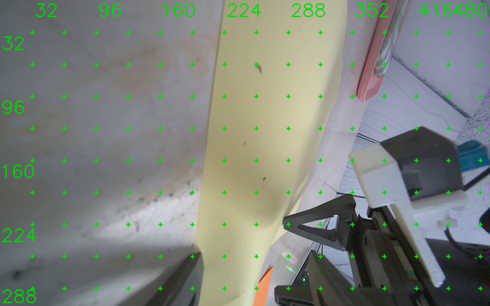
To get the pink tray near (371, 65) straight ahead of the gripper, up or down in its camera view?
up
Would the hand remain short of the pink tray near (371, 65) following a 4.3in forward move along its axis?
yes
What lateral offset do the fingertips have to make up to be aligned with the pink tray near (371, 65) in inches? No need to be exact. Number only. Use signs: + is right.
+7
